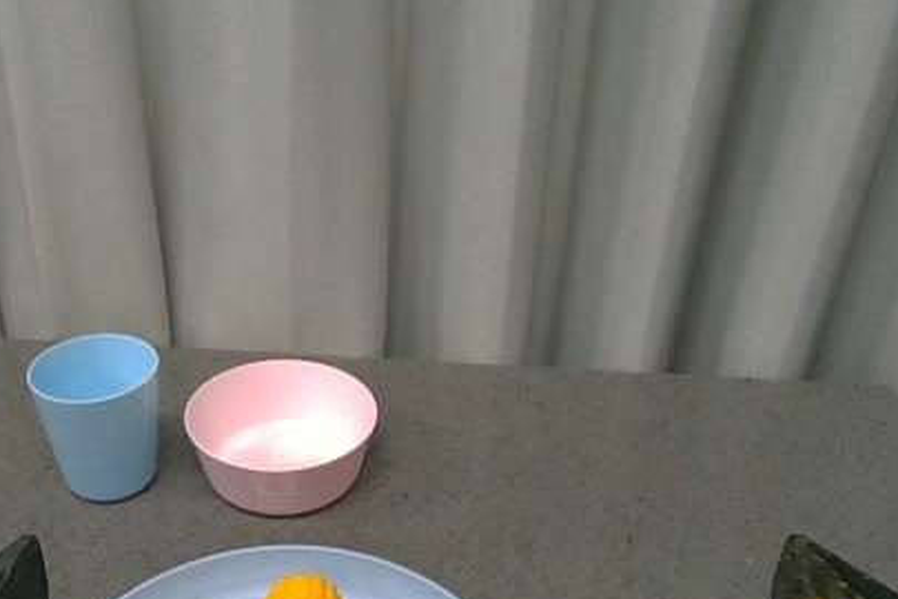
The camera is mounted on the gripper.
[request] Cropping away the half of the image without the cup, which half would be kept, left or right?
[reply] Left
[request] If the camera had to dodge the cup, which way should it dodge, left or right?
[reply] Right
